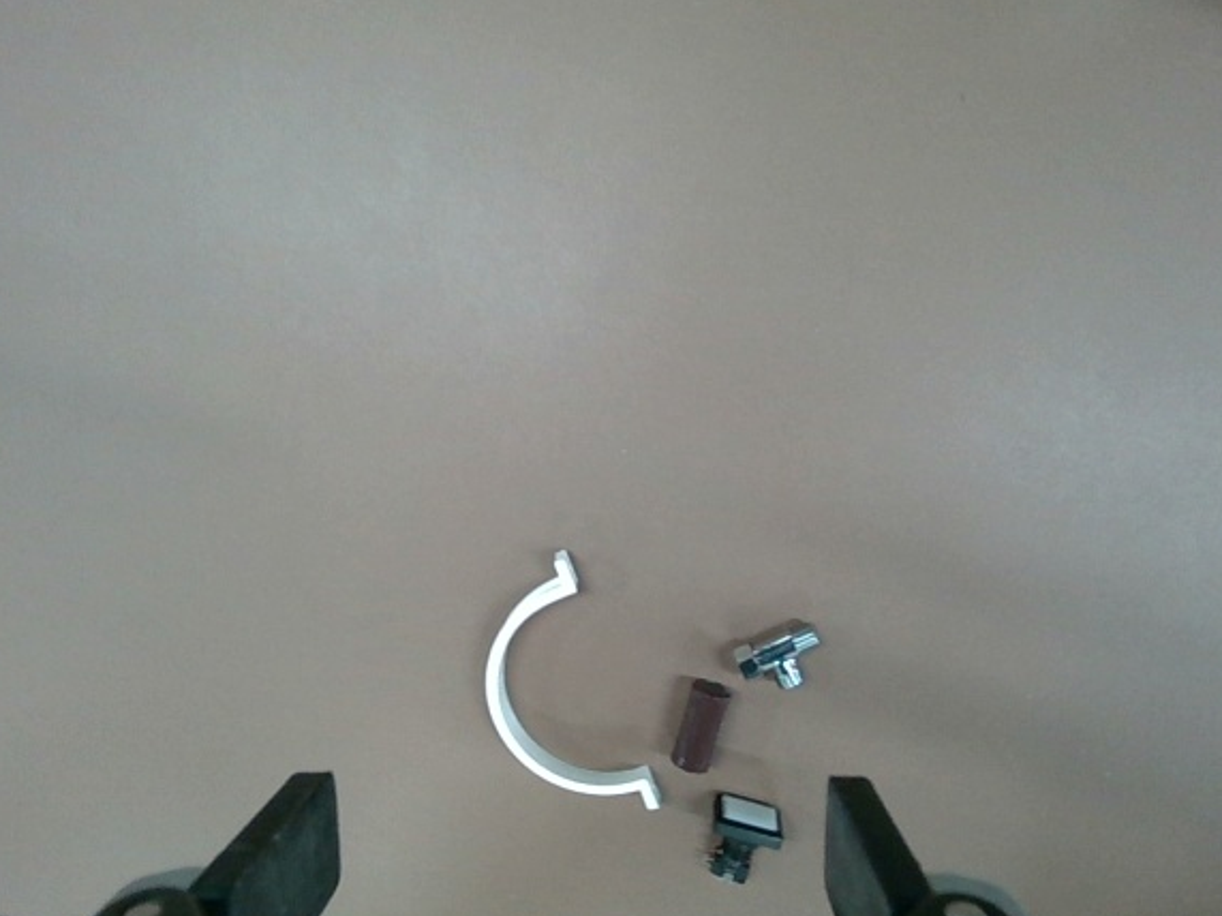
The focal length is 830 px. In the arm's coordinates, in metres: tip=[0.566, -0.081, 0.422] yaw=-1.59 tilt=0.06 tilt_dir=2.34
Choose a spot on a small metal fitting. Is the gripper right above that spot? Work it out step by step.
Small metal fitting: at (771, 651)
Where the gripper would land: (645, 518)
Offset right in the image ~ 0.088 m
Offset up in the image ~ -0.093 m
Image right, in the arm's axes = (cos(yaw), sin(yaw)) = (cos(-1.59), sin(-1.59)) = (-0.019, -1.000)
Image up, in the arm's axes = (-sin(yaw), cos(yaw)) = (1.000, -0.019)
Move = offset right * image right + offset up * image up = 0.088 * (-0.019, -1.000) + (-0.093) * (1.000, -0.019) = (-0.095, -0.086) m
Goal = tip + move = (0.566, -0.081) + (-0.095, -0.086) = (0.471, -0.167) m
Distance to move = sqrt((-0.095)**2 + (-0.086)**2) = 0.128 m
Lined up (within 0.02 m)? 0.128 >= 0.02, so no
